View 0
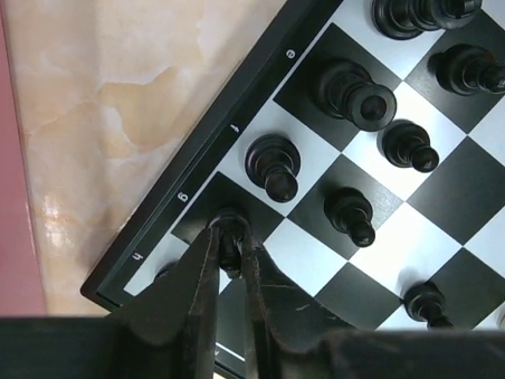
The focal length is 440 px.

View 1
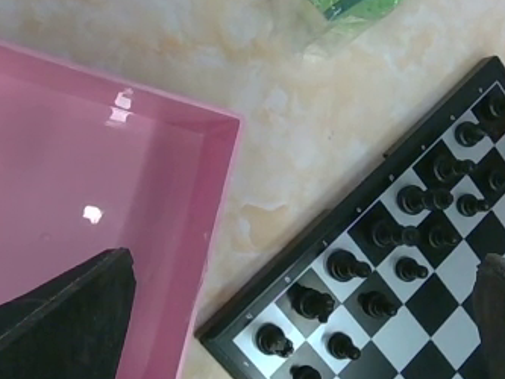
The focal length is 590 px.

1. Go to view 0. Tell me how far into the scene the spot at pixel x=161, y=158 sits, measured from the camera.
Close to 17.3 centimeters.
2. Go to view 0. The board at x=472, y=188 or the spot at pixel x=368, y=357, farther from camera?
The board at x=472, y=188 is the farther one.
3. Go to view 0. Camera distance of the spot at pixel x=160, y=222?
16.5 centimeters from the camera.
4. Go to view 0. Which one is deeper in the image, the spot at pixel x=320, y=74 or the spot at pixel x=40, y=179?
Probably the spot at pixel x=40, y=179.
